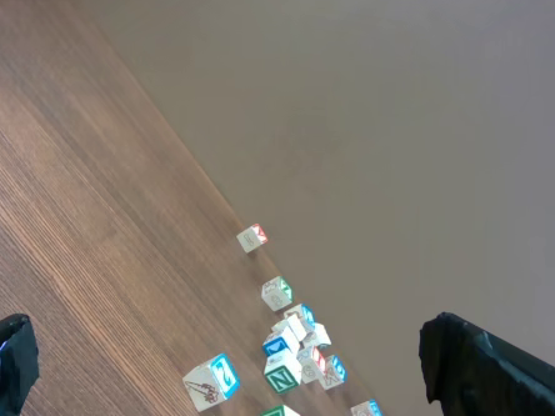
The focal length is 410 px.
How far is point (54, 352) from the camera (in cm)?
25.4
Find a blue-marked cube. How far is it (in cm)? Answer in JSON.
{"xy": [211, 379], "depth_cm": 32.3}
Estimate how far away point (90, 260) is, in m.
0.33
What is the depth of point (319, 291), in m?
0.66
